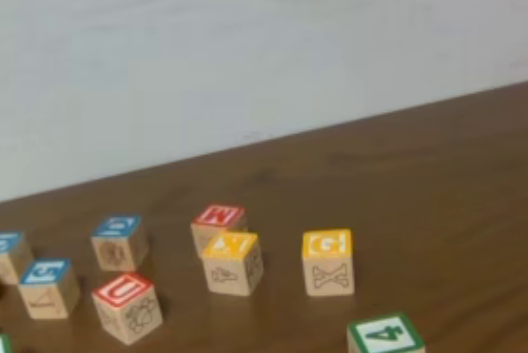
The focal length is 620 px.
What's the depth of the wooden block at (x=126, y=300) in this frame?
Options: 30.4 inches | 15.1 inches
15.1 inches
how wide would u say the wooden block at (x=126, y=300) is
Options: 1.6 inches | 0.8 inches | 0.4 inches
1.6 inches
